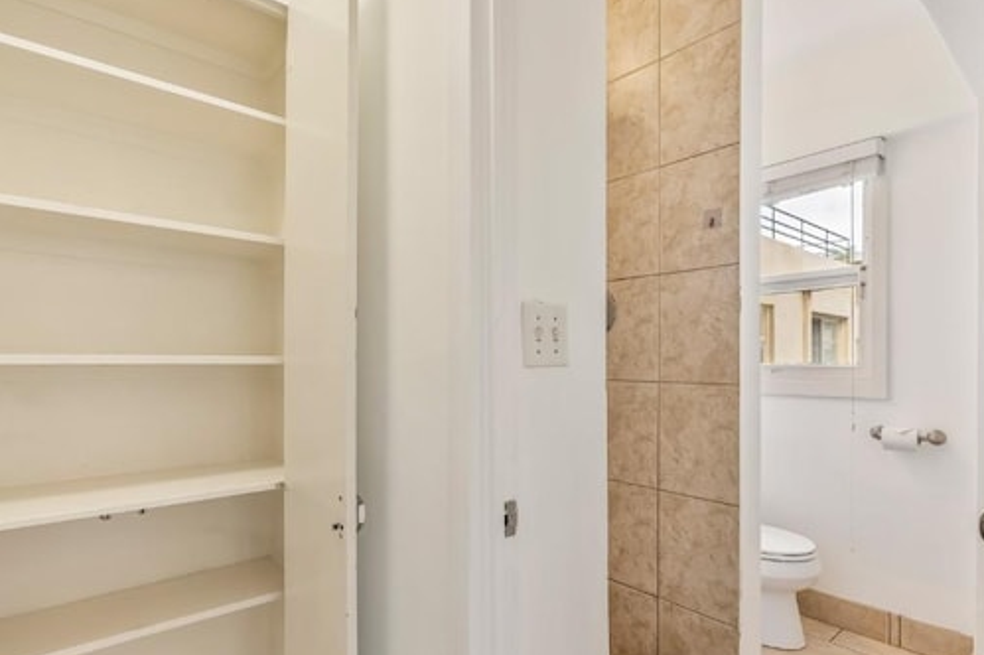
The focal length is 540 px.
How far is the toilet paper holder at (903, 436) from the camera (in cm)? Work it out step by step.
Edges: (869, 435), (947, 440)
Actual span ≈ 30.6 cm
Span in pixels = √((947 − 869)² + (440 − 435)²) = 78 px
Depth = focal length × actual span ÷ span in pixels = 540 × 30.6 ÷ 78 = 211.8 cm
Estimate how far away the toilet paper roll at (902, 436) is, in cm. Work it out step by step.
Edges: (880, 440), (919, 442)
Actual span ≈ 15.9 cm
Span in pixels = √((919 − 880)² + (442 − 440)²) = 39 px
Depth = focal length × actual span ÷ span in pixels = 540 × 15.9 ÷ 39 = 220.2 cm
